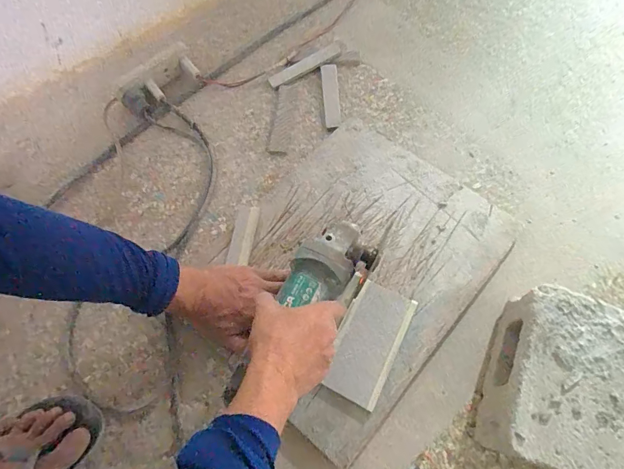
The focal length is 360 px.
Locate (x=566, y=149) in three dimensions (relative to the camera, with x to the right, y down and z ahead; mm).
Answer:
(427, -143, 612)

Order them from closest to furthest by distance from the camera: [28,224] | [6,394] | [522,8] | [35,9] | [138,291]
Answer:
[28,224], [138,291], [6,394], [35,9], [522,8]

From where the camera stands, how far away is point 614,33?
70.0cm

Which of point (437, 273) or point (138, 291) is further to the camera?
point (437, 273)

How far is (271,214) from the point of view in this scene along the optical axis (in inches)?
22.40

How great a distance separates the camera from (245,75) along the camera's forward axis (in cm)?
70.0

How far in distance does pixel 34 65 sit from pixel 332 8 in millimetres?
586

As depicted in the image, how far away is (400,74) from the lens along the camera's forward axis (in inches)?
27.14

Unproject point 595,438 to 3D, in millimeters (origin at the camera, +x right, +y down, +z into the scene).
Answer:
(285, 205, 366)

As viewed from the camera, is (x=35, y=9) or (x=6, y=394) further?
(x=35, y=9)

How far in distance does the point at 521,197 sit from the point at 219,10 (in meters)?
0.671

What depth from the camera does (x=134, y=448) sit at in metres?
0.470

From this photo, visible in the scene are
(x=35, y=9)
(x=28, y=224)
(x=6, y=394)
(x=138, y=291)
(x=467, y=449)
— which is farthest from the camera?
(x=35, y=9)

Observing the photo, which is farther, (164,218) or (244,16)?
(244,16)

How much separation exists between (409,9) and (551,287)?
24.71 inches

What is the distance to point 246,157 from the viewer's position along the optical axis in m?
0.637

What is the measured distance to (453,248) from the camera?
52.8 centimetres

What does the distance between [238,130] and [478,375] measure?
0.542 metres

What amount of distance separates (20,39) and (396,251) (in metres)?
0.750

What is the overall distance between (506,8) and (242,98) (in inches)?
22.52

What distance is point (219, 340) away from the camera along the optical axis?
1.566 ft

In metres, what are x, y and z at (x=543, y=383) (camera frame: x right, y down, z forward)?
(0.245, 0.158, 0.387)

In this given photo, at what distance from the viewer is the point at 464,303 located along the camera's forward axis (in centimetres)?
50.0
